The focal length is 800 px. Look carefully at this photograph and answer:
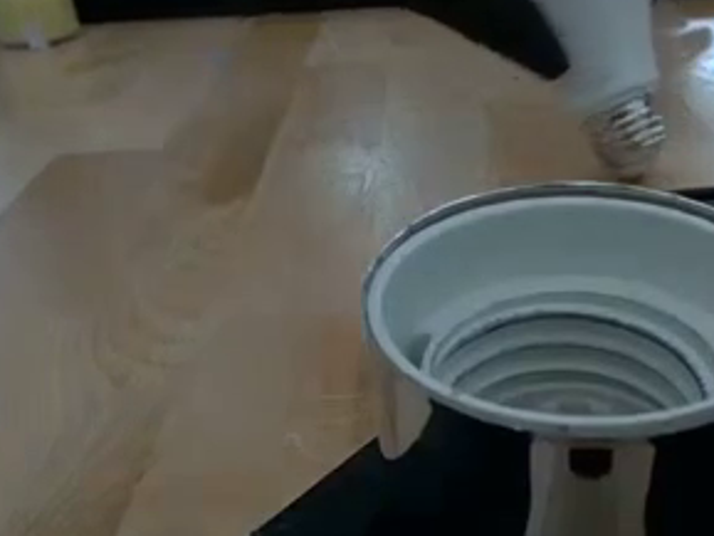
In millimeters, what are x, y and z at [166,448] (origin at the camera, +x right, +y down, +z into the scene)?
(-42, 41, 186)

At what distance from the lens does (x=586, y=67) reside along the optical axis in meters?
0.263

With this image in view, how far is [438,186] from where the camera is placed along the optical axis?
0.295 metres

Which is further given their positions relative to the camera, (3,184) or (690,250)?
(3,184)

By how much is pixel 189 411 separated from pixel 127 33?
1.392 ft

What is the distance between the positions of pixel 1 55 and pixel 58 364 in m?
0.375

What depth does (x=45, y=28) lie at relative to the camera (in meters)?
0.562

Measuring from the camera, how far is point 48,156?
0.366 metres

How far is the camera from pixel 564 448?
2.83 inches

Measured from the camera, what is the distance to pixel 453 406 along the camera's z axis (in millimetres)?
76

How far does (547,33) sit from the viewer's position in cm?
26.2

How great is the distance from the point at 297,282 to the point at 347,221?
0.042 metres

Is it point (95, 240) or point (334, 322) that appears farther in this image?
point (95, 240)

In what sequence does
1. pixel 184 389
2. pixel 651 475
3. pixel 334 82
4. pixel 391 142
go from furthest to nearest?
pixel 334 82 > pixel 391 142 > pixel 184 389 > pixel 651 475

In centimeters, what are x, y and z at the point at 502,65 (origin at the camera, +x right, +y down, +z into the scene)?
(7.7, -10.5, 41.4)

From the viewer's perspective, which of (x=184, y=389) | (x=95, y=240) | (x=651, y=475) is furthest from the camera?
(x=95, y=240)

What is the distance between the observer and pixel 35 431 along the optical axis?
0.198 meters

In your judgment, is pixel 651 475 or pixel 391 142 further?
pixel 391 142

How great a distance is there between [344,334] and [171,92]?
0.830 feet

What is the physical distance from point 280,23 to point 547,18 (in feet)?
1.028

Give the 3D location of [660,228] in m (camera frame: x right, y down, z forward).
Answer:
(0.042, -0.006, 0.105)

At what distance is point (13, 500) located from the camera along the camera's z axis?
0.177m

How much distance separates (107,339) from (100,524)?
0.235 feet
